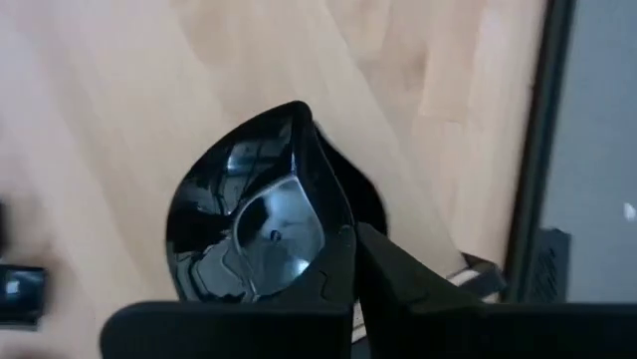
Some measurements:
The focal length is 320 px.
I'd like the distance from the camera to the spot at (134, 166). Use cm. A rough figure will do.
approximately 18 cm
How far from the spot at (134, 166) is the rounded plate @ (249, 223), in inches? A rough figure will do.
approximately 3 in
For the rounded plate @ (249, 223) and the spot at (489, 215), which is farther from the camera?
the spot at (489, 215)
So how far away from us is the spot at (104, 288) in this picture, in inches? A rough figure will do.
approximately 12 in
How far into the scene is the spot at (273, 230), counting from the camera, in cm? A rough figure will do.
approximately 14 cm
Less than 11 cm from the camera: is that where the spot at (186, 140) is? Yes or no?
no
